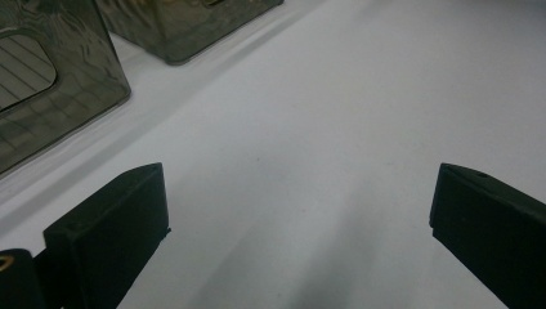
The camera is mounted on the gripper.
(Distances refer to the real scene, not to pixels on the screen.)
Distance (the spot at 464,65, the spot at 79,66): 288 mm
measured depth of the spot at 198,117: 180 mm
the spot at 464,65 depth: 242 mm
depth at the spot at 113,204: 66 mm
